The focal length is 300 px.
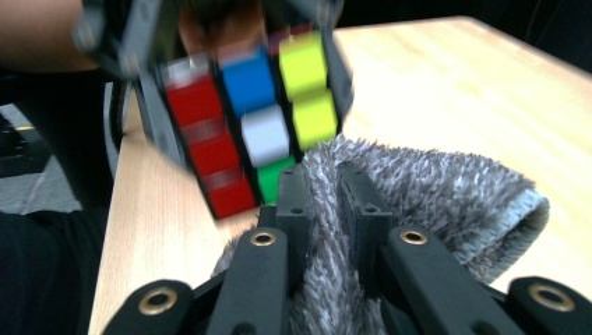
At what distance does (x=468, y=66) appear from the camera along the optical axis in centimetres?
43.3

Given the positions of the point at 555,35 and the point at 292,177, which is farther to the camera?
the point at 555,35

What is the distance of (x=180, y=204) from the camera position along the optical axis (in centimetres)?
24.7

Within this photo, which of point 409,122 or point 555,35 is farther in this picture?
point 555,35

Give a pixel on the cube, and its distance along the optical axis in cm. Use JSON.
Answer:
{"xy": [252, 119], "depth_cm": 11.0}

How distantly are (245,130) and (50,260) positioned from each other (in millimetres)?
220

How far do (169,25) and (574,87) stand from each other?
0.496 meters

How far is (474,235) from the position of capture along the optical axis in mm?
84

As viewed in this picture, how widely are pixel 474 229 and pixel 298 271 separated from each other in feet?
0.164

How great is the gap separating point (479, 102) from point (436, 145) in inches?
4.53

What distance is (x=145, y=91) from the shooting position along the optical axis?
109 mm

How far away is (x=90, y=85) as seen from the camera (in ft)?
1.186

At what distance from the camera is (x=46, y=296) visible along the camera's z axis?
0.208 meters

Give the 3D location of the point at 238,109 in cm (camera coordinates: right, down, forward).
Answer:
(-2.0, -2.0, 10.6)

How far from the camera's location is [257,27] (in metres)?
0.172

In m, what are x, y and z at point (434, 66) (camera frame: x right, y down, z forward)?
(0.199, -0.144, 0.432)

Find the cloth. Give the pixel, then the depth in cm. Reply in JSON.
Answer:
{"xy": [433, 203], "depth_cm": 8.3}

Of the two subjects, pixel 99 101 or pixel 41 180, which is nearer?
pixel 99 101

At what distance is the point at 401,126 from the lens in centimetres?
32.8
